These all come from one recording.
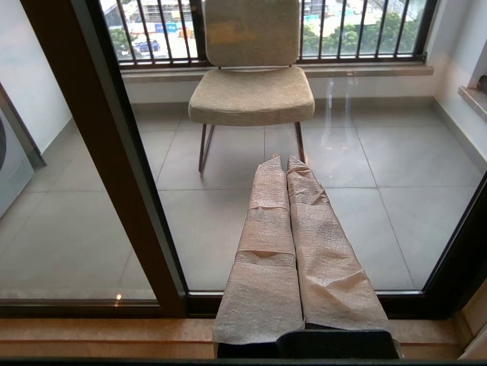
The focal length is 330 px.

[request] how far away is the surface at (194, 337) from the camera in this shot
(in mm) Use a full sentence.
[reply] The surface at (194, 337) has a depth from the camera of 1177 millimetres.
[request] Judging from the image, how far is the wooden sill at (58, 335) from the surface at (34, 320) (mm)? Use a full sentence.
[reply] The distance from the wooden sill at (58, 335) to the surface at (34, 320) is 128 millimetres.
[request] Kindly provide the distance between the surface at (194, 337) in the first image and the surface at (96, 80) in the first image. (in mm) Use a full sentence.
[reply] The segment joining the surface at (194, 337) in the first image and the surface at (96, 80) in the first image has a length of 933 millimetres.
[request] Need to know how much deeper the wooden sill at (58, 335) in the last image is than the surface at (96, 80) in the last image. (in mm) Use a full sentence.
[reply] Depth-wise, the wooden sill at (58, 335) in the last image exceeds the surface at (96, 80) in the last image by 596 millimetres.
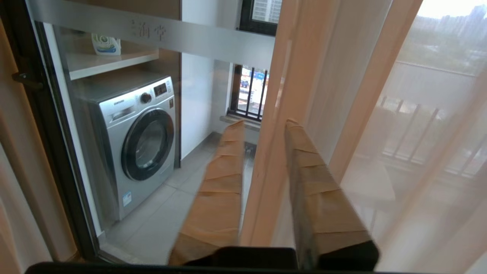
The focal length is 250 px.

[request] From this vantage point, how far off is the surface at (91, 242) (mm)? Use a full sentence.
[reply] The distance between the lens and the surface at (91, 242) is 1230 millimetres.
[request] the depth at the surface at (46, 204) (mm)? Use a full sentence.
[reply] The surface at (46, 204) appears at a camera distance of 1070 millimetres.
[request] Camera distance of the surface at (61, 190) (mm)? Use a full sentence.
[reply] The surface at (61, 190) sits 1076 millimetres from the camera.
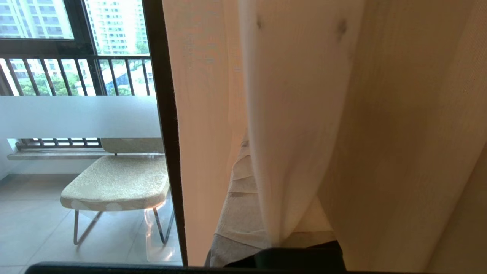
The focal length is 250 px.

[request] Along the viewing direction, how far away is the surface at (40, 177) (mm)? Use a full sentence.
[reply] The estimated depth of the surface at (40, 177) from the camera is 1993 millimetres.
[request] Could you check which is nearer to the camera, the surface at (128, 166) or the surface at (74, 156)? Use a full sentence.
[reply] From the camera's viewpoint, the closer of the surface at (128, 166) and the surface at (74, 156) is the surface at (128, 166).
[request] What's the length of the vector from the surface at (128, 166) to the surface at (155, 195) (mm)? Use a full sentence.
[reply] The Euclidean distance from the surface at (128, 166) to the surface at (155, 195) measures 392 millimetres.
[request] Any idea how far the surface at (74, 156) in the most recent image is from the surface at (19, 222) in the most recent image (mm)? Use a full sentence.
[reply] As the crow flies, the surface at (74, 156) in the most recent image to the surface at (19, 222) in the most recent image is 548 millimetres.
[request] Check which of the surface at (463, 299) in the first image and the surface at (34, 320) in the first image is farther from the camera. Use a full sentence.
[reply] When the surface at (463, 299) in the first image and the surface at (34, 320) in the first image are compared by camera distance, the farther is the surface at (34, 320) in the first image.
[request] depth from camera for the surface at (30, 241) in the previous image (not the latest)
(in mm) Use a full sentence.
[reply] As far as I can tell, the surface at (30, 241) in the previous image (not the latest) is 1043 millimetres from the camera.
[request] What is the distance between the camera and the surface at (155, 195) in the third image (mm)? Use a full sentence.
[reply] The camera is separated from the surface at (155, 195) in the third image by 1417 millimetres.
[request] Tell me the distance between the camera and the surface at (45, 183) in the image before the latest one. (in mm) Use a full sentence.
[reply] The camera is separated from the surface at (45, 183) in the image before the latest one by 1041 millimetres.
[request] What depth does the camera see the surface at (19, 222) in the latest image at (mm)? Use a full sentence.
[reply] The depth of the surface at (19, 222) in the latest image is 1645 millimetres.
